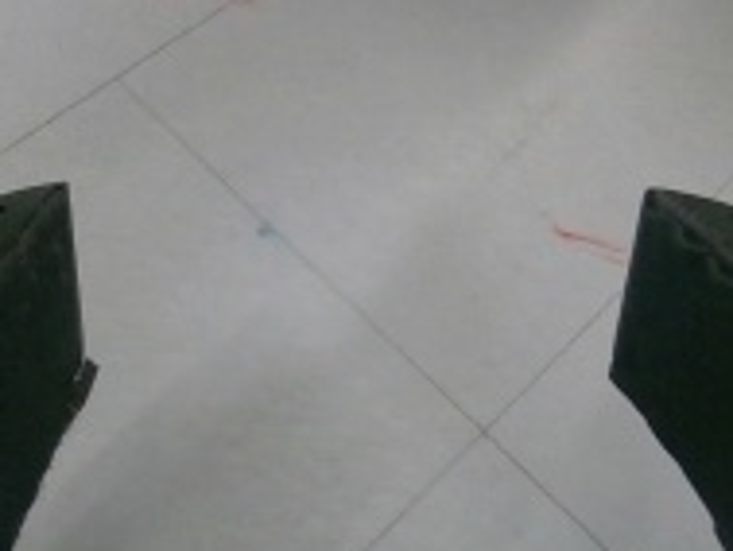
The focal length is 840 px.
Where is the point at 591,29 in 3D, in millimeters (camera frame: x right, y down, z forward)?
(46, -50, 180)

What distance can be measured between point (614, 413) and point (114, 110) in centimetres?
10.3

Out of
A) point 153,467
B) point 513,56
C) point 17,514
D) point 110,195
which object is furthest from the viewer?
point 513,56

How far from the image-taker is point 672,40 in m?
0.18

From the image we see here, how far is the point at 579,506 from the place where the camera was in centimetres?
13.3

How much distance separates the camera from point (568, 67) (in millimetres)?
174

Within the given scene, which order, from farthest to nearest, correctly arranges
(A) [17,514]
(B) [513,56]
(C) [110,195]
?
1. (B) [513,56]
2. (C) [110,195]
3. (A) [17,514]

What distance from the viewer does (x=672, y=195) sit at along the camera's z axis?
0.340ft

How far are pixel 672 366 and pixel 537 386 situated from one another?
43 mm

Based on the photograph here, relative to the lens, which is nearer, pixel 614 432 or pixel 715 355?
pixel 715 355

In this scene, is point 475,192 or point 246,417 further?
point 475,192

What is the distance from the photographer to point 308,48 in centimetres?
16.7

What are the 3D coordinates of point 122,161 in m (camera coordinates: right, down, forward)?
(-0.044, -0.020, 0.149)

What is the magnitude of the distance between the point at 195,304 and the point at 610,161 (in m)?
0.08

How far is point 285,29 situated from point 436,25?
0.101 ft

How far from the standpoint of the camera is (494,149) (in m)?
0.16

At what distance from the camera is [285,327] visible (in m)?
0.14

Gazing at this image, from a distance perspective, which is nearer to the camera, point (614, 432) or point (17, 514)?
point (17, 514)

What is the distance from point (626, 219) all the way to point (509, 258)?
0.98 inches

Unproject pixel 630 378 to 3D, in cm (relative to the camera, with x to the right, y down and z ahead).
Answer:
(3.3, 1.3, 10.9)

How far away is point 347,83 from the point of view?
0.17 meters

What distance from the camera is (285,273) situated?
144 mm
